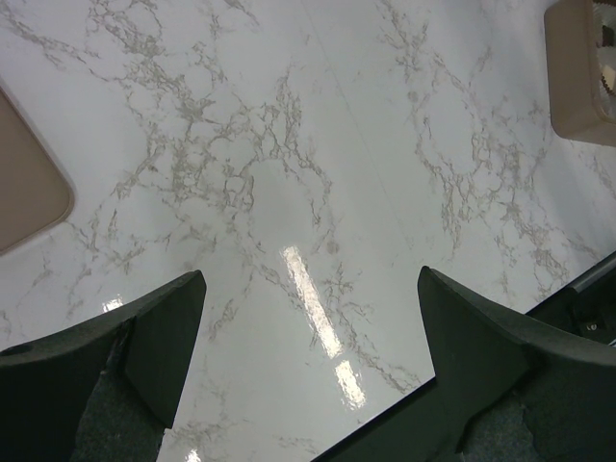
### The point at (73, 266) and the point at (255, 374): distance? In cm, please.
About 17.4 centimetres.

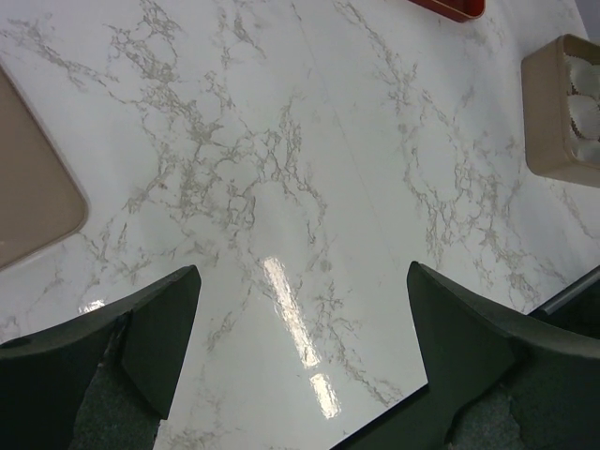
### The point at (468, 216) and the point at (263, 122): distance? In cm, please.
About 27.8 centimetres.

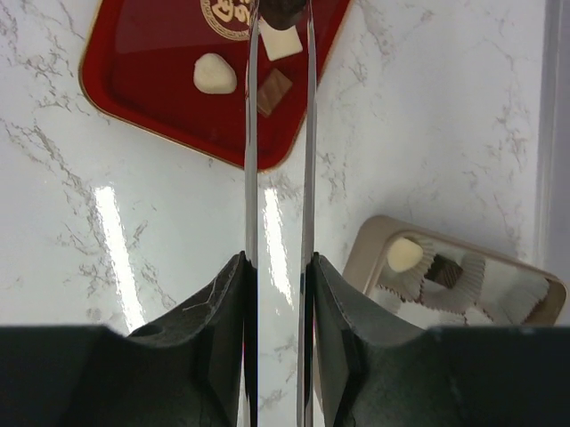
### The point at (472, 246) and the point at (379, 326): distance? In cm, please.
About 28.0 centimetres.

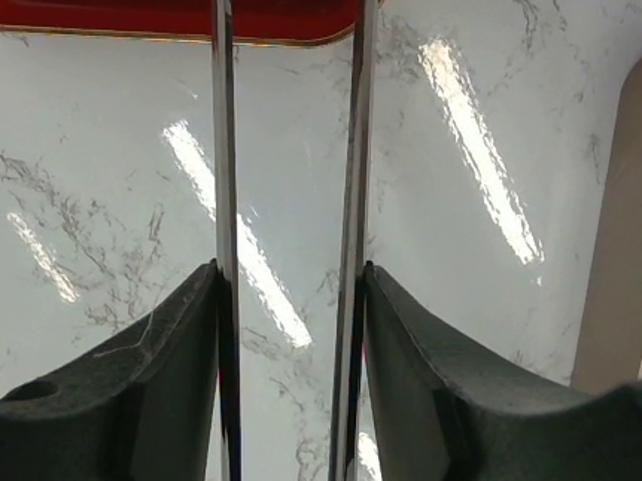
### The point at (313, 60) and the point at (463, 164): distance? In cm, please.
About 7.4 centimetres.

